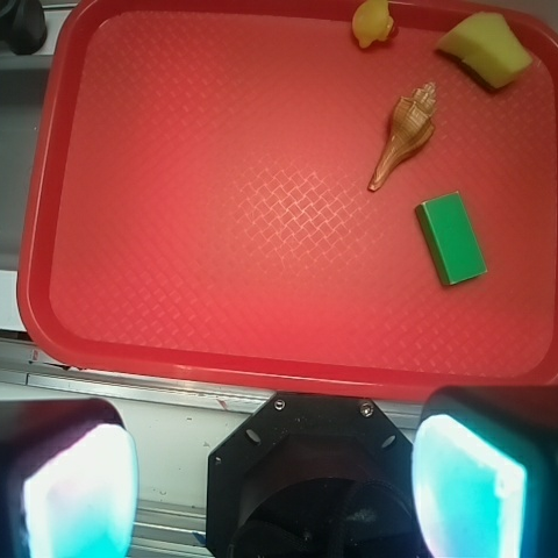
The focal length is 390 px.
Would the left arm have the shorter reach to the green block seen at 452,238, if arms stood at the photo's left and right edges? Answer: No
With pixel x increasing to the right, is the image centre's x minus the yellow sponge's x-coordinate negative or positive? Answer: Negative
